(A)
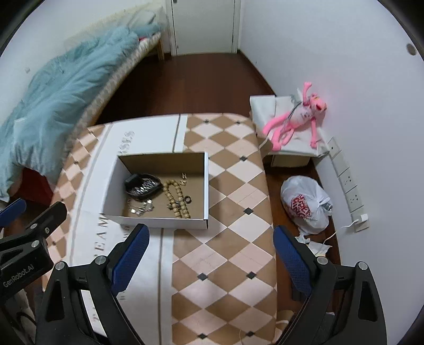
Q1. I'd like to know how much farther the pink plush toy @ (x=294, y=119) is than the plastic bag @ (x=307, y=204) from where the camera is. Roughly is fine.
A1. 6 inches.

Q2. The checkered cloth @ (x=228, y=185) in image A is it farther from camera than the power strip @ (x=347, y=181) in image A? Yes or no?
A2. no

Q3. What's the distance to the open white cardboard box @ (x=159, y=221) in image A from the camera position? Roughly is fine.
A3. It's about 9 inches away.

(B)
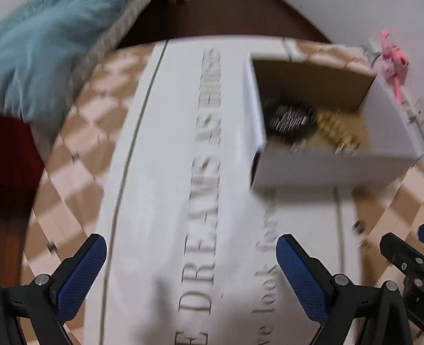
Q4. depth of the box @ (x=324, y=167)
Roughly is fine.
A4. Estimated at 6 inches.

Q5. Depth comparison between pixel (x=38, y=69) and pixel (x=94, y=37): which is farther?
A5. I'd go with pixel (x=94, y=37).

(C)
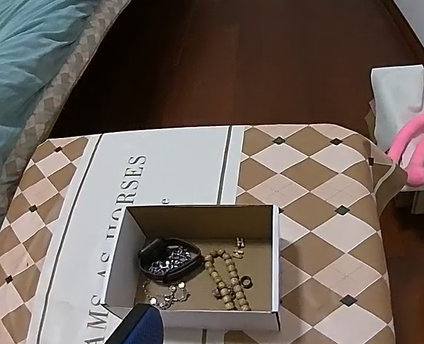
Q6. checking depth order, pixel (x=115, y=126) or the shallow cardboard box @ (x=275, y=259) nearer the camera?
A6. The shallow cardboard box @ (x=275, y=259) is in front.

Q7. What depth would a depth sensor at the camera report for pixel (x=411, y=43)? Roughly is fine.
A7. Somewhere near 53 inches.

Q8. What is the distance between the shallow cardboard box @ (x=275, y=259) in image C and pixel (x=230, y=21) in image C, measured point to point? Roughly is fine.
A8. roughly 62 inches

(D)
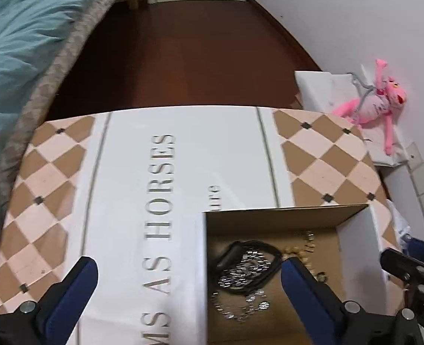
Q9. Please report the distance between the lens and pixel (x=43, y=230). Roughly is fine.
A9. Around 9 inches.

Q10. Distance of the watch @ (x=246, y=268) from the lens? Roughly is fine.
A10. It's roughly 8 inches from the lens.

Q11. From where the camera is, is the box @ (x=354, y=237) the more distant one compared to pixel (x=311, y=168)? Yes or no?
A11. no

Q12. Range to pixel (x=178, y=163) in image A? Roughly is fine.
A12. 12 inches, roughly.

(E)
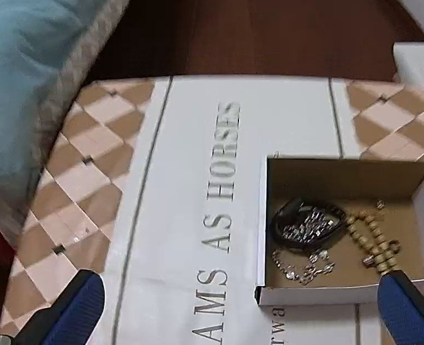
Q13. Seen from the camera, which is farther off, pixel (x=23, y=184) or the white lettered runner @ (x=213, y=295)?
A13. Farther: pixel (x=23, y=184)

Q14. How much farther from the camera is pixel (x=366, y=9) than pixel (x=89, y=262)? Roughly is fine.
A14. About 42 inches further away.

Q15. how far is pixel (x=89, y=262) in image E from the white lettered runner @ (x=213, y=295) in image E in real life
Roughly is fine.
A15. Roughly 5 inches.

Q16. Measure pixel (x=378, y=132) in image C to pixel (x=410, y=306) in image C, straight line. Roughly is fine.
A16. Around 18 inches, point to point.

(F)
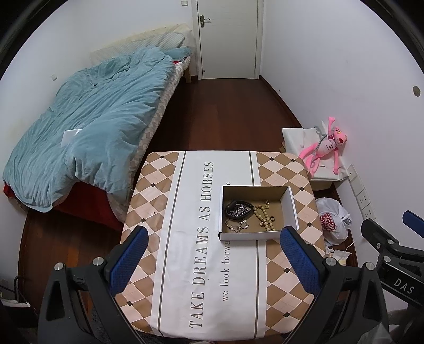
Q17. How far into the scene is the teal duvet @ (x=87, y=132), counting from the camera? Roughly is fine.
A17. Roughly 17 inches from the viewpoint.

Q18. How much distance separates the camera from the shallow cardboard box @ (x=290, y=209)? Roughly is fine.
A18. 14 inches or so.

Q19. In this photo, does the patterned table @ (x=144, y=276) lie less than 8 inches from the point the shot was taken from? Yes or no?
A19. no

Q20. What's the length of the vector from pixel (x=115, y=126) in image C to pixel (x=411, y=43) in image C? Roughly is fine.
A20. Somewhere around 48 inches.

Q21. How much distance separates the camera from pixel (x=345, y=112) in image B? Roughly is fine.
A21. The camera is 9 inches from pixel (x=345, y=112) in image B.

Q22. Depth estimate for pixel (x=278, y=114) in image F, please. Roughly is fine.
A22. 60 inches from the camera.

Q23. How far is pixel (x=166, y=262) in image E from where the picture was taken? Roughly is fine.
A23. Roughly 13 inches.

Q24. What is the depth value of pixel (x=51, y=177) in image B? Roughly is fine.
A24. 9 inches, roughly.

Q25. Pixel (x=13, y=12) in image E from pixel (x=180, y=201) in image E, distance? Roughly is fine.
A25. 15 inches or so.

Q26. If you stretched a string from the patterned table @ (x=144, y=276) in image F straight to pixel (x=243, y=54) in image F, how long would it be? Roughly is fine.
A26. I get 101 inches.

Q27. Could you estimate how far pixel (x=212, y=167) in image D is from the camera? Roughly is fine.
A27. 11 inches or so.

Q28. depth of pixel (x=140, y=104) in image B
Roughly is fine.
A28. Maybe 10 inches.

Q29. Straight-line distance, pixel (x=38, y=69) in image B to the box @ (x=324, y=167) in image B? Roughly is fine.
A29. Looks like 17 inches.

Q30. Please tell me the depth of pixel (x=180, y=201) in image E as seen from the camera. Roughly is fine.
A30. Roughly 14 inches from the viewpoint.

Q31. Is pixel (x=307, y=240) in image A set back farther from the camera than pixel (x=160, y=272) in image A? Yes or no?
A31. yes

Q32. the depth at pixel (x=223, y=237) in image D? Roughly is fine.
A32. It's about 9 inches away.

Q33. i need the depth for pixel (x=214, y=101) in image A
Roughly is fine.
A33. Around 47 inches.

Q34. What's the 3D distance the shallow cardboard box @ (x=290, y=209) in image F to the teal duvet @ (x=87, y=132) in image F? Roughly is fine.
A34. 26 inches

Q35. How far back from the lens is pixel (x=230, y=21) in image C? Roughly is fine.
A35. 67 inches from the camera.

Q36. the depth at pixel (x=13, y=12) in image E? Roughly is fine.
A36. Maybe 16 inches.

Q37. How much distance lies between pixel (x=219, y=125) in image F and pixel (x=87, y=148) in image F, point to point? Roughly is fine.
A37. About 46 inches apart.

